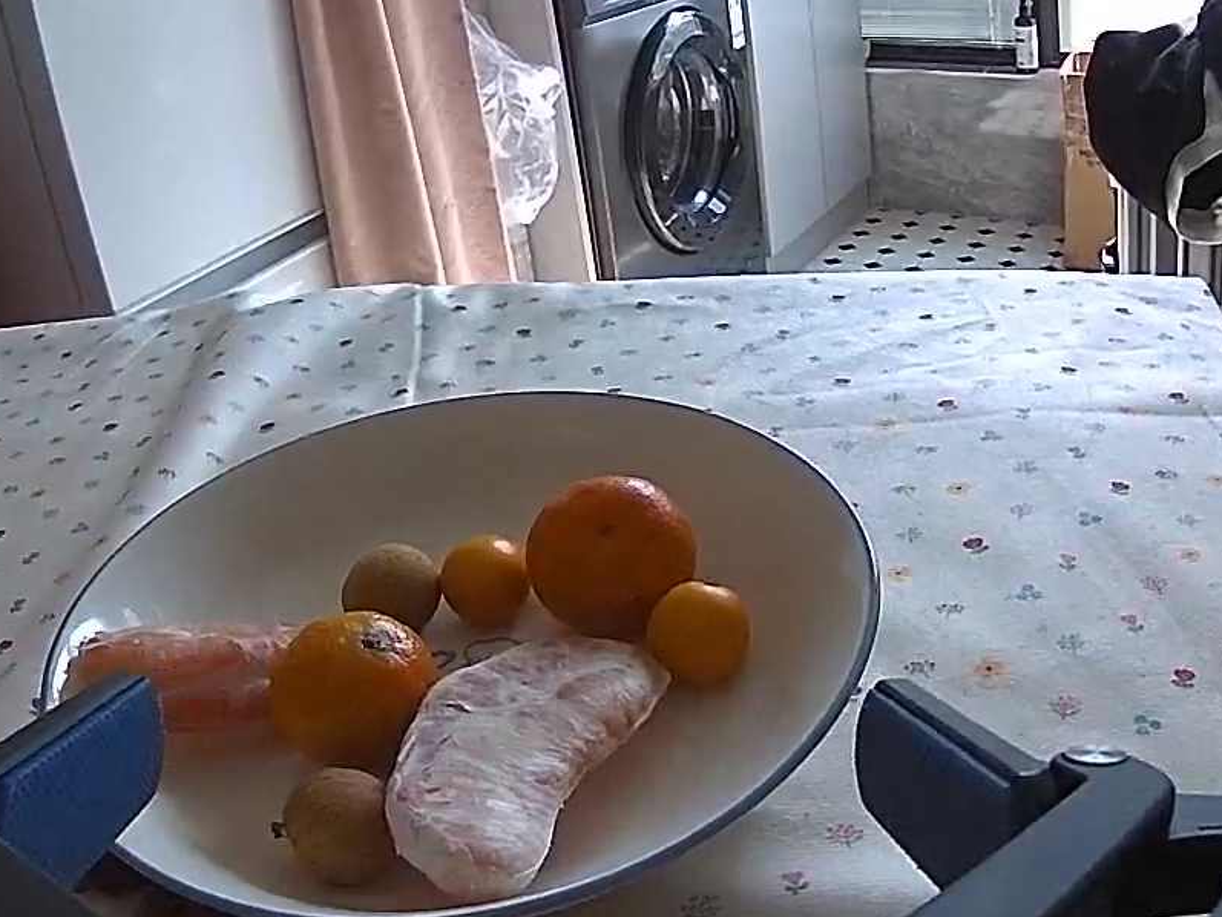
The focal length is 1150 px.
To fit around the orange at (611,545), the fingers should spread 3.8 centimetres.
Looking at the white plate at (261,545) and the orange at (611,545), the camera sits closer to the orange.
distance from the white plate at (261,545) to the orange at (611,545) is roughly 11.1 centimetres
